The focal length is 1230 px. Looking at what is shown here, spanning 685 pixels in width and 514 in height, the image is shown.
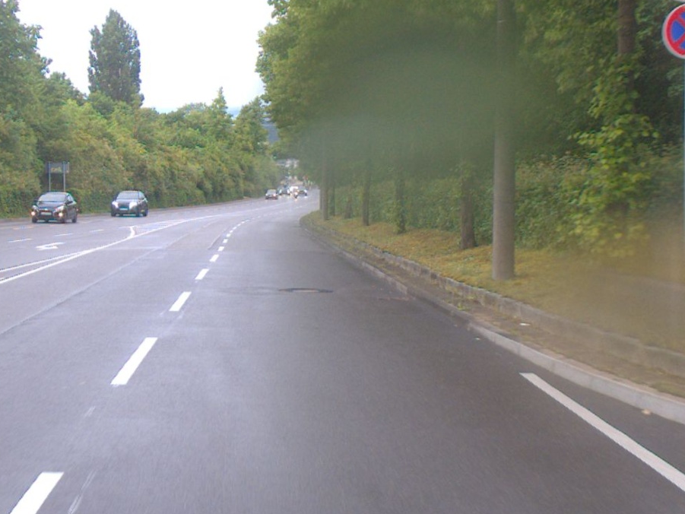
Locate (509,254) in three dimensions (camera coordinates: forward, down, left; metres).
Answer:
(19.65, -0.05, -2.64)

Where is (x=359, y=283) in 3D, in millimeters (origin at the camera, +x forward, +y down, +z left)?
(20972, 434, -276)

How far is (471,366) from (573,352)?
0.88 m

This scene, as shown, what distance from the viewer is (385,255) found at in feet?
89.3

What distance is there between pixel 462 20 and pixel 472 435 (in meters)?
14.5

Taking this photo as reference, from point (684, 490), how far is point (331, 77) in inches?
987

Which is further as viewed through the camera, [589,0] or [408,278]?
[408,278]

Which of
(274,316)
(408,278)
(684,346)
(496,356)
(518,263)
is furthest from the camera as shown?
(408,278)

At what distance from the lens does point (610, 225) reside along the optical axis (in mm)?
13704

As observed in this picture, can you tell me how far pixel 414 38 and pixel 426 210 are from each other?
6.64m

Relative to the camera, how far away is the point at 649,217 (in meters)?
14.5

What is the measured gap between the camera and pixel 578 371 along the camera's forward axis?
10125 mm

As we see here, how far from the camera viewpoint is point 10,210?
61.0m

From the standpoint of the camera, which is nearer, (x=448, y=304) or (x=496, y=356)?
(x=496, y=356)

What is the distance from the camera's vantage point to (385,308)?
1635 cm

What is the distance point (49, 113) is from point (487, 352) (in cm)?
7069

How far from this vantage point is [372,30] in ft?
73.4

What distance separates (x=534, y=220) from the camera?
19735 mm

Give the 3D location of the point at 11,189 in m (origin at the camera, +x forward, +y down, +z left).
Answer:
(62.02, -3.27, 16.96)

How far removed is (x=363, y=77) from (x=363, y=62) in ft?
14.9

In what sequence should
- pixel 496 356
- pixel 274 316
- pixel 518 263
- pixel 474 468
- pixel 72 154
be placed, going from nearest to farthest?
pixel 474 468
pixel 496 356
pixel 274 316
pixel 518 263
pixel 72 154

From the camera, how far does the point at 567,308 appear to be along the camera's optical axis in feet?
40.5

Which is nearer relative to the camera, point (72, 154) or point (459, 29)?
point (459, 29)
